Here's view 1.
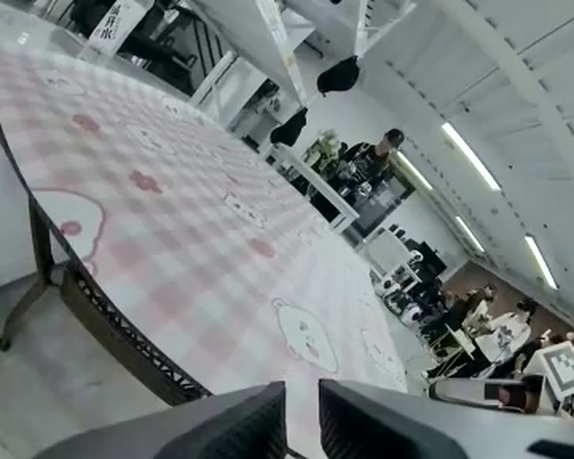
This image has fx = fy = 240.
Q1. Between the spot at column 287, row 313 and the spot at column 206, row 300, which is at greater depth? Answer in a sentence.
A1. In this photo, of the spot at column 287, row 313 and the spot at column 206, row 300, the more distant one is the spot at column 287, row 313.

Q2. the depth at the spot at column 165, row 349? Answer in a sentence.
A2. From the lens, the spot at column 165, row 349 is about 0.109 m away.

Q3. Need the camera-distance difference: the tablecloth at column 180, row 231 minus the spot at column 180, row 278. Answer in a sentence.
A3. Compared with the spot at column 180, row 278, the tablecloth at column 180, row 231 is farther from the lens by 0.042 m.

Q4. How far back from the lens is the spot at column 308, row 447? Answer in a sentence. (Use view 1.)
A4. Measured from the camera, the spot at column 308, row 447 is 0.113 m away.

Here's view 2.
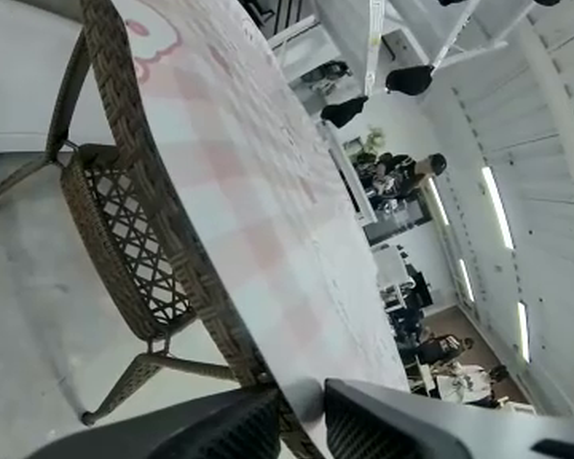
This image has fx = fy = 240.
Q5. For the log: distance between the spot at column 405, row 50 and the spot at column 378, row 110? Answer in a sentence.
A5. Between the spot at column 405, row 50 and the spot at column 378, row 110, the distance is 1.178 m.

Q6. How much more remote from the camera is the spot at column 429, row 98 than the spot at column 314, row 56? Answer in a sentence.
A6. The distance from the camera to the spot at column 429, row 98 exceeds that to the spot at column 314, row 56 by 2.346 m.

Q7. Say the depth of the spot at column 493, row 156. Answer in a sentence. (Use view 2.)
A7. Measured from the camera, the spot at column 493, row 156 is 2.706 m away.

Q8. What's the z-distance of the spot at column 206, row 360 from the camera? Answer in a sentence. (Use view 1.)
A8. The distance between the camera and the spot at column 206, row 360 comes out to 0.121 m.

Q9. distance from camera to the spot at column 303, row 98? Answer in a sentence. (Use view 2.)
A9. Relative to the camera, the spot at column 303, row 98 sits at a depth of 4.361 m.

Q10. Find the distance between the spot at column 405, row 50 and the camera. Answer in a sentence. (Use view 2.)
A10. The distance between the lens and the spot at column 405, row 50 is 3.361 m.

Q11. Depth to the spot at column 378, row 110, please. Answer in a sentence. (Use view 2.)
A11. The depth at the spot at column 378, row 110 is 4.184 m.

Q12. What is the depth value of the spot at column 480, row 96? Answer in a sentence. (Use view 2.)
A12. The spot at column 480, row 96 lies at roughly 2.434 m from the camera.

